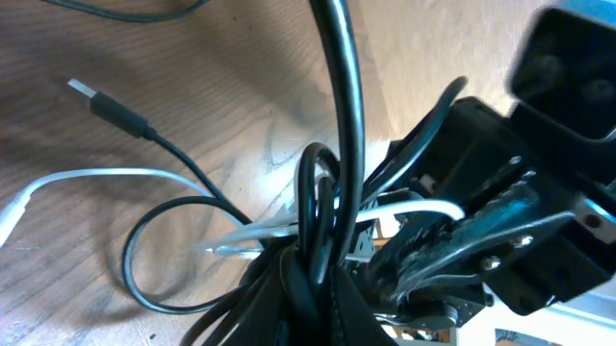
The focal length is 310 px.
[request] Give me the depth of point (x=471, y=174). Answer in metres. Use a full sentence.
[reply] Point (x=471, y=174) lies at roughly 0.13m from the camera.
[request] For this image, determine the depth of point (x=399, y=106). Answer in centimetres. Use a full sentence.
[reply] The distance from the camera to point (x=399, y=106) is 82cm.
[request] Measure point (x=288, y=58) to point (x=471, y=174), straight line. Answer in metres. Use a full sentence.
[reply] Taking depth into account, point (x=288, y=58) and point (x=471, y=174) are 0.31m apart.
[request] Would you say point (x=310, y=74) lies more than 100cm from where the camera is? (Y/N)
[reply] N
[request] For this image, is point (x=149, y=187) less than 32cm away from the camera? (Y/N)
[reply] Y
